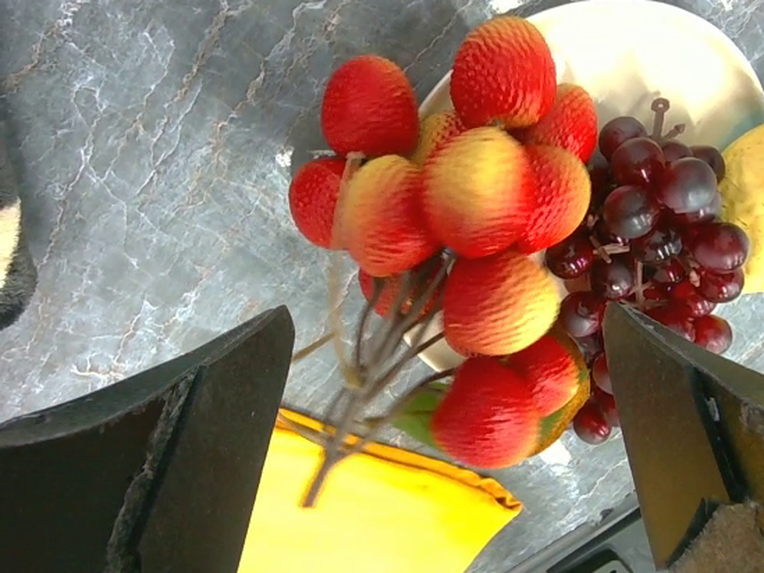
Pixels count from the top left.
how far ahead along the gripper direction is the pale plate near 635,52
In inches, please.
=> I'd say 5.4in.
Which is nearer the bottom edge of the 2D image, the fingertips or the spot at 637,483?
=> The spot at 637,483 is nearer the bottom of the 2D image than the fingertips.
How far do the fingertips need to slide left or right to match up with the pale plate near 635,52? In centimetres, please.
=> Something like 8.1cm right.
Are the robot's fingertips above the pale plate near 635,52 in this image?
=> No.
